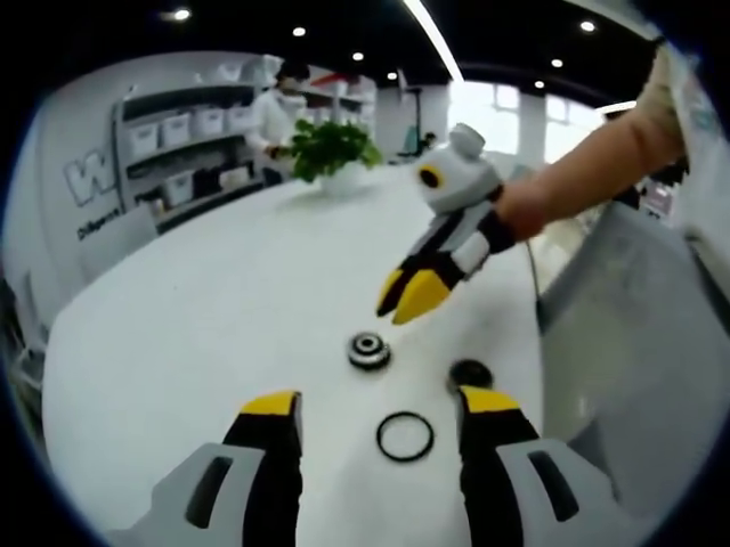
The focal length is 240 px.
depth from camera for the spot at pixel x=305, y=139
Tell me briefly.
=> Looking through the camera, the spot at pixel x=305, y=139 is about 0.706 metres away.
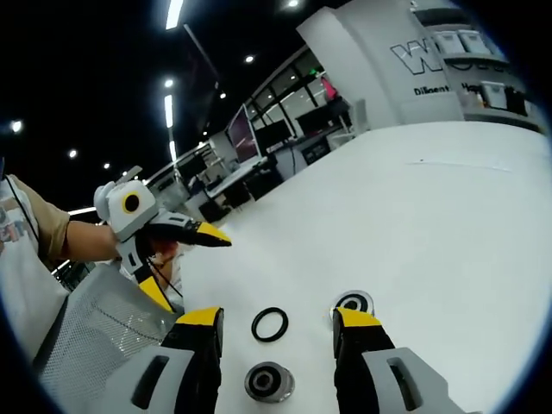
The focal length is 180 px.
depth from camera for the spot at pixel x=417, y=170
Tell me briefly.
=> Looking through the camera, the spot at pixel x=417, y=170 is about 0.311 metres away.
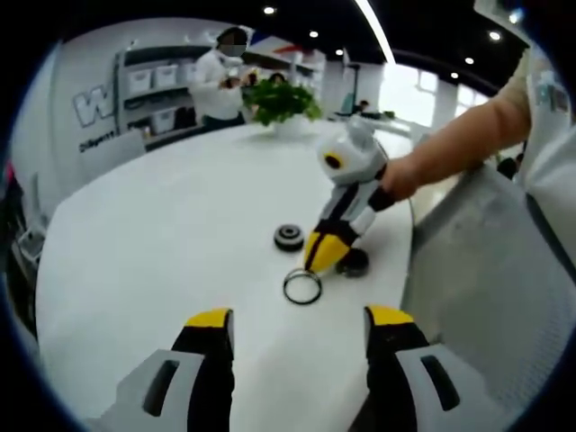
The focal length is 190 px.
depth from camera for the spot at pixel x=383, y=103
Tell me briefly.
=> Looking through the camera, the spot at pixel x=383, y=103 is about 3.914 metres away.
